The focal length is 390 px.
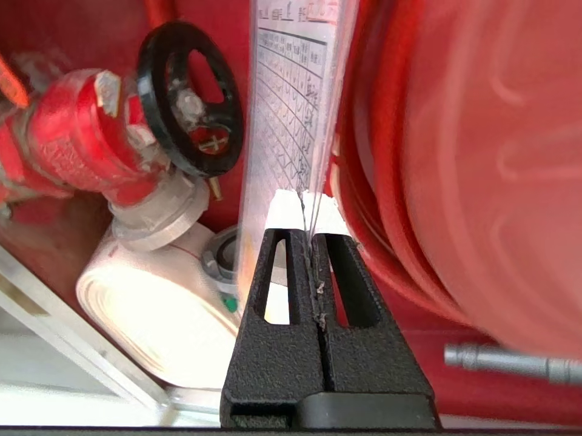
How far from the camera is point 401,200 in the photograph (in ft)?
0.804

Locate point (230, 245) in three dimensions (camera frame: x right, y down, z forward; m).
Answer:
(-0.072, 0.032, 0.453)

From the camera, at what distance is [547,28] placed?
0.165 metres

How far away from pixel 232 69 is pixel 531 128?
24.3 centimetres

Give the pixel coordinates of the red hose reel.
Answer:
(516, 169)

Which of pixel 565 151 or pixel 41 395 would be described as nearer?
pixel 565 151

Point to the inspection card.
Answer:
(290, 121)

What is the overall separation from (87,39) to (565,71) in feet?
1.243

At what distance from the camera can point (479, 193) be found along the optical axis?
216mm

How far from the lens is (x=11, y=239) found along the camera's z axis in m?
0.400

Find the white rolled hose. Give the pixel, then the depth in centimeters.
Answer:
(153,309), 45.2 centimeters

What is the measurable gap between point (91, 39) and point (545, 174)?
15.11 inches

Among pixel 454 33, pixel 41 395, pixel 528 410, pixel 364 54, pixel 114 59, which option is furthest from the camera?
pixel 41 395

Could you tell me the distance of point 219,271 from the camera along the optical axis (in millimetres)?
431

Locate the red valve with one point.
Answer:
(80,146)

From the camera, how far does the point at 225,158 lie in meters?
0.308

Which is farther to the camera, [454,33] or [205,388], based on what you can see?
[205,388]

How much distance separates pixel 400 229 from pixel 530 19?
0.435ft

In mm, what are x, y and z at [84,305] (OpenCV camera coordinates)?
(-246, 104, 451)

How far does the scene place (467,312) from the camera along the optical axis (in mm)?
275

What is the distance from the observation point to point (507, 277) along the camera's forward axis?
0.247 m
